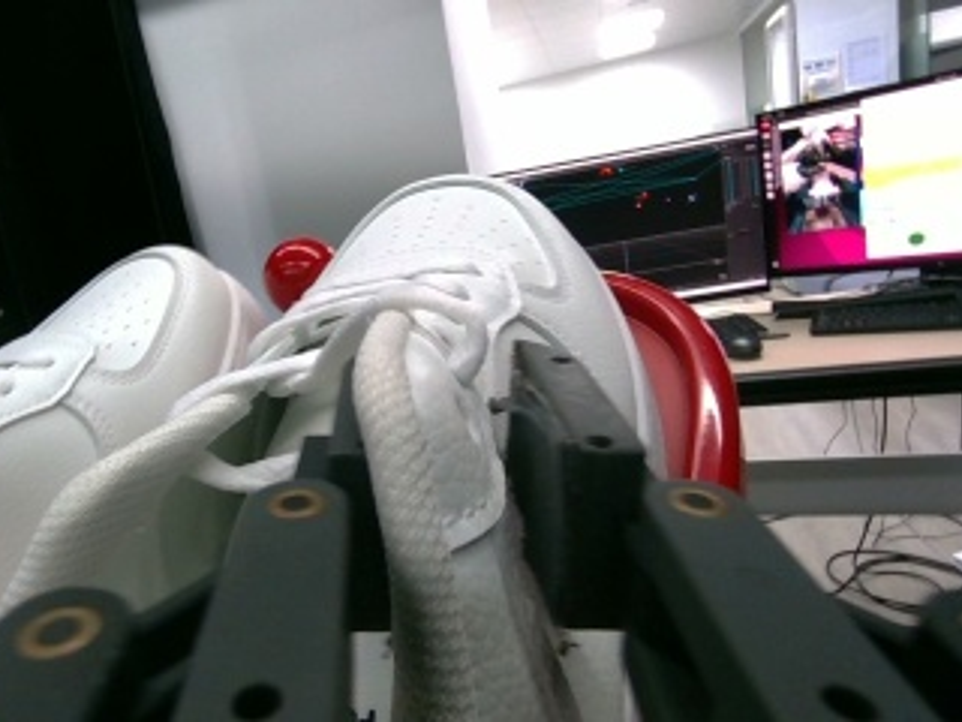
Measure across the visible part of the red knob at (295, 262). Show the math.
True span ~ 2.9 cm
Opposite edges: (268, 296), (314, 240)
Span in pixels = sqrt((314 - 268)**2 + (296 - 240)**2) = 72 px
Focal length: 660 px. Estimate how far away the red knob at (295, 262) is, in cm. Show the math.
Distance = focal length * true span / span in pixels = 660 * 2.9 / 72 = 26.6 cm
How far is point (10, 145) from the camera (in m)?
1.240
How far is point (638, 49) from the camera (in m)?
4.216
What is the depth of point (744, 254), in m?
1.468
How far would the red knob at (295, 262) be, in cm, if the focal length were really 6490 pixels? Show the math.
Distance = focal length * true span / span in pixels = 6490 * 2.9 / 72 = 261.4 cm
